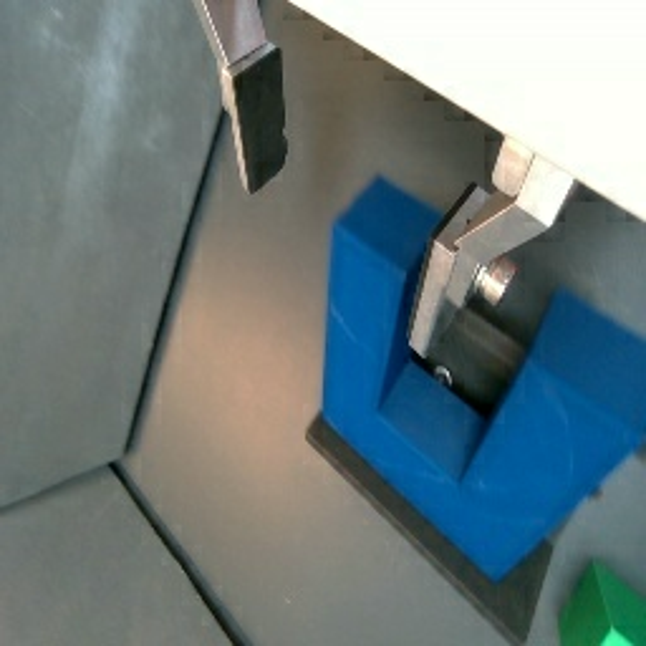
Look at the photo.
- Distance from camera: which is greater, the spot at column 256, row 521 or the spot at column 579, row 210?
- the spot at column 256, row 521
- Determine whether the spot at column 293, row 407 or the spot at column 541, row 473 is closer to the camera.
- the spot at column 541, row 473
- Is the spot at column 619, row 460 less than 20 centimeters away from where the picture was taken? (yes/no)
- yes
